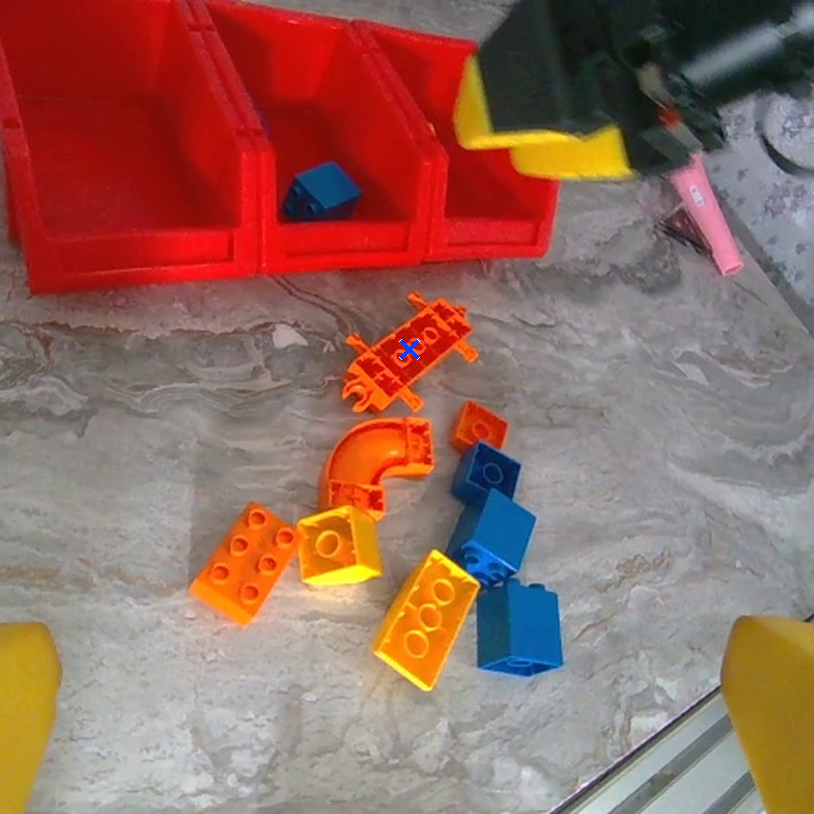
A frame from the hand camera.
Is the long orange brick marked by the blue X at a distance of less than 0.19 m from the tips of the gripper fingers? no
